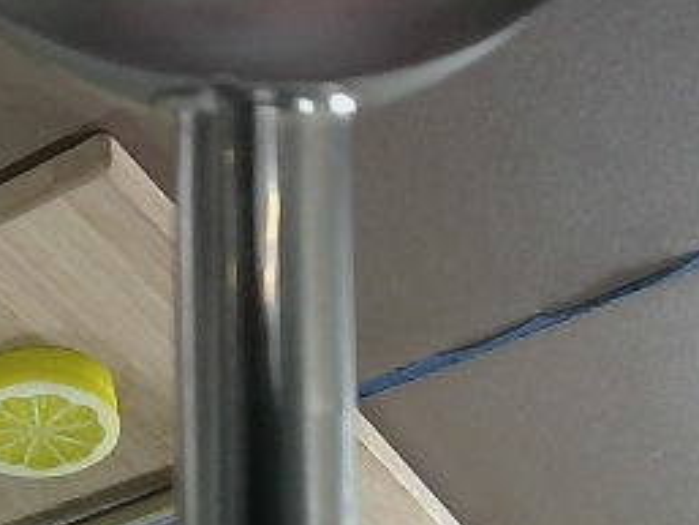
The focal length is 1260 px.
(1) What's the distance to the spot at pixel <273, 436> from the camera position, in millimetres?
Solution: 110 millimetres
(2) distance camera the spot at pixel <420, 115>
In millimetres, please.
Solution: 411 millimetres
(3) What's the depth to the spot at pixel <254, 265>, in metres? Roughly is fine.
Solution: 0.11 metres
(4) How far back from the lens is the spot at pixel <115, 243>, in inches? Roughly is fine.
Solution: 16 inches
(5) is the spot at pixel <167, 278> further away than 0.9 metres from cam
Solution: no
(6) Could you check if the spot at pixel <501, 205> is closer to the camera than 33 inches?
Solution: yes
